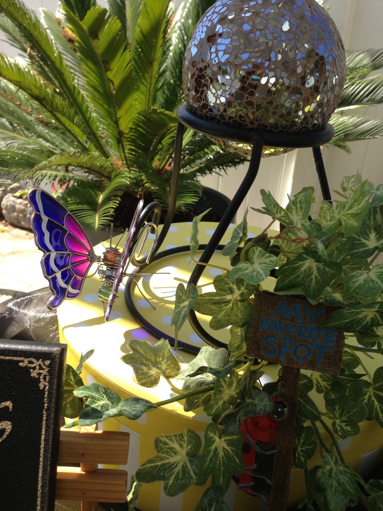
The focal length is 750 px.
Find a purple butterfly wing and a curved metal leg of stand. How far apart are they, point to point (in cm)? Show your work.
Purple butterfly wing: pixel (124, 259), depth ≈ 90.4 cm
Curved metal leg of stand: pixel (220, 234), depth ≈ 83.0 cm
Difference across the image ≈ 11.7 cm
Depth difference = 90.4 - 83.0 = 7.4 cm
Total distance = sqrt(difference across the image^2 + depth difference^2) = sqrt(11.7^2 + 7.4^2) = 13.8 cm
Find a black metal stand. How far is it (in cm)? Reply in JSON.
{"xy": [237, 199], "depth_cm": 82.2}
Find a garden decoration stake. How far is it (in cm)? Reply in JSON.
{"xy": [293, 352], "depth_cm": 70.0}
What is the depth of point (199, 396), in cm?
77.4
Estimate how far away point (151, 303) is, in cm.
103.2
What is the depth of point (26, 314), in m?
1.224
